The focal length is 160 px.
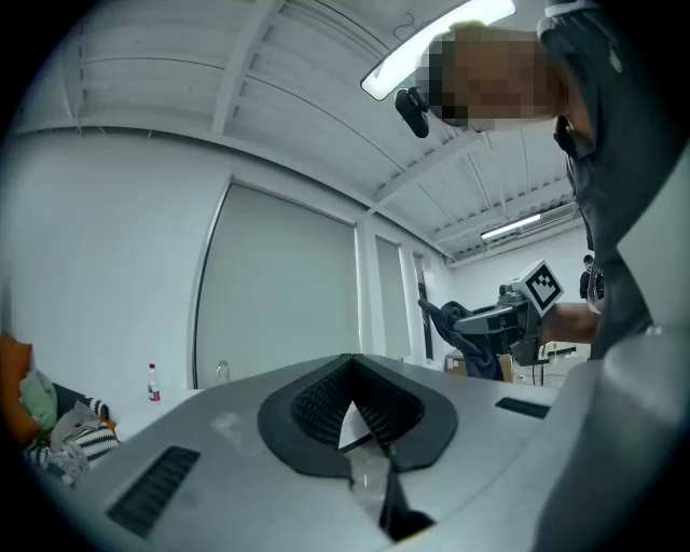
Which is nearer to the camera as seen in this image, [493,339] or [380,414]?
[380,414]

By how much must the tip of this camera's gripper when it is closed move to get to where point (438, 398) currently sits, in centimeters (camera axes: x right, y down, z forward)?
(3.0, -0.2, -5.6)

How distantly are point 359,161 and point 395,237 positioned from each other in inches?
51.43

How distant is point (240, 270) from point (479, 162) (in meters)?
2.645

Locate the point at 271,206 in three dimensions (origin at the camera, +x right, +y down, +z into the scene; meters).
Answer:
(-0.741, -0.685, 1.420)

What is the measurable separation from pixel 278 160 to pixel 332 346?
5.980 ft

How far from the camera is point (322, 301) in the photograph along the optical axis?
5.079 feet

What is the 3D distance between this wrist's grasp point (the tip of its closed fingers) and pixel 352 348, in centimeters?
167.4

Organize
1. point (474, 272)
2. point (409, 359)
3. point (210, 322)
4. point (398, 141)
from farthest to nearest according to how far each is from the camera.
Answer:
1. point (474, 272)
2. point (409, 359)
3. point (398, 141)
4. point (210, 322)

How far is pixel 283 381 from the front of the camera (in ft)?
0.234

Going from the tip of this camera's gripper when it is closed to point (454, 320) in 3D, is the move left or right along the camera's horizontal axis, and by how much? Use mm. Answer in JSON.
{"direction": "right", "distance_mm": 173}

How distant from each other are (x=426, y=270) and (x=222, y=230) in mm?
3236

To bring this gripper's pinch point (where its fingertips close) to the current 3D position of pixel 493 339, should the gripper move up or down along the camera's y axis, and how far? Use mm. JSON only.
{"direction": "down", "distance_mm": 48}

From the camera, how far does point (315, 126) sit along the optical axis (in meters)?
1.089

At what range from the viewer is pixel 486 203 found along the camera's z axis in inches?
76.44

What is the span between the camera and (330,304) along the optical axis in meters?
1.593

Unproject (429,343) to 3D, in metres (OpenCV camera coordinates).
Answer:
(1.419, 1.154, 2.533)

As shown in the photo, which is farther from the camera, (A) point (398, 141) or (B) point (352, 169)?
(B) point (352, 169)

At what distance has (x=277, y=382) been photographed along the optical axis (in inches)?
2.75

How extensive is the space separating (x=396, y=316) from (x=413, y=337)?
19.19 inches

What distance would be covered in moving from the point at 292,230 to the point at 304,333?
0.983 m

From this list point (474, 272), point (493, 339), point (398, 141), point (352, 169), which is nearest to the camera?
point (493, 339)

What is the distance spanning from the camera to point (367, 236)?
1.988 metres

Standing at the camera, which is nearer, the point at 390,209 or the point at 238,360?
the point at 238,360

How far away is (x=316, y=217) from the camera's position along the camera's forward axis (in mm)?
1736

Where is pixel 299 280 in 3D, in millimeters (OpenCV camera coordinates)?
(-441, 36, 1444)

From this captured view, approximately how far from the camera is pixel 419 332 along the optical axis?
2.243 metres
